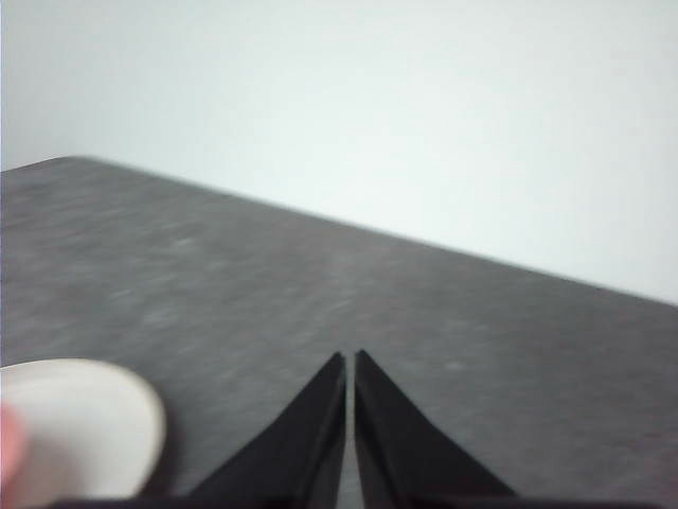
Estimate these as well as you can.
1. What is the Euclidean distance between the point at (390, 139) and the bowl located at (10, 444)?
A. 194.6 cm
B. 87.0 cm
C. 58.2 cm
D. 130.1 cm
C. 58.2 cm
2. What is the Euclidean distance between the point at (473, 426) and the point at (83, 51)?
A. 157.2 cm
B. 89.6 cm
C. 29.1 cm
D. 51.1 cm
B. 89.6 cm
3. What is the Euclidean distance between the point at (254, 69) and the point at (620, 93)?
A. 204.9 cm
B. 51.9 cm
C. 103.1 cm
B. 51.9 cm
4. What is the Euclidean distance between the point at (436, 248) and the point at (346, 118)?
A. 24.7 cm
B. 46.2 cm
A. 24.7 cm
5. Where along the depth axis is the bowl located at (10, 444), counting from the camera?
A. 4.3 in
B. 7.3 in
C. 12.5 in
C. 12.5 in
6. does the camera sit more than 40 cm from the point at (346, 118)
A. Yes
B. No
A. Yes
